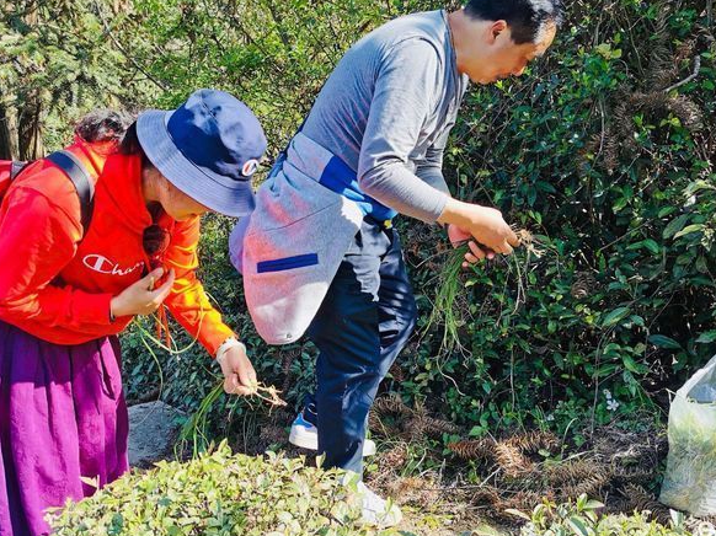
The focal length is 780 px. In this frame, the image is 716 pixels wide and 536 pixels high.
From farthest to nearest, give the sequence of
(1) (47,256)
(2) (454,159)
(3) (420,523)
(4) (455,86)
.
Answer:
(2) (454,159) → (3) (420,523) → (4) (455,86) → (1) (47,256)

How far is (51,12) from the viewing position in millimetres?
4716

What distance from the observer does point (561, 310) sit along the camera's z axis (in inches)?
132

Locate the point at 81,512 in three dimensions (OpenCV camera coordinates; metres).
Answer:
(-0.65, 0.58, 1.82)

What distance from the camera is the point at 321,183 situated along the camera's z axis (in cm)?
242

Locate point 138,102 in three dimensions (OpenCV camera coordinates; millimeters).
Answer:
(-1417, -1068, 4991)

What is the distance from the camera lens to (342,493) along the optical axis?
74.9 inches

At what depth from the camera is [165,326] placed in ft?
8.06

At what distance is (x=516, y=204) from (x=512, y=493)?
4.09 feet

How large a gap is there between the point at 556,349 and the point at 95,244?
2152 millimetres

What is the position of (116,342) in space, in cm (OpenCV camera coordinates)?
(-80, 25, 256)

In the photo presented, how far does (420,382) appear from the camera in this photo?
3630 mm

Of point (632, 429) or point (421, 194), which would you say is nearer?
point (421, 194)

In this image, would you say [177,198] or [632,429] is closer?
[177,198]

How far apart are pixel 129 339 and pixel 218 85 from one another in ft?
5.07

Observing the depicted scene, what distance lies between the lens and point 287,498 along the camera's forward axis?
1.83m

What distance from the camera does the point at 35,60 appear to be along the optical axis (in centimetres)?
415

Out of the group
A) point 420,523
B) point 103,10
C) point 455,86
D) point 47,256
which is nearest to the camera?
point 47,256

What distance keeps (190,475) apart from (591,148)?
7.13 feet

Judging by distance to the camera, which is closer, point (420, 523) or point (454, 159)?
point (420, 523)

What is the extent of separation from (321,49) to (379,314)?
1.99 m

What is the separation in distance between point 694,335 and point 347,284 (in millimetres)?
1789

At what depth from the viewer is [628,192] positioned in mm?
3271
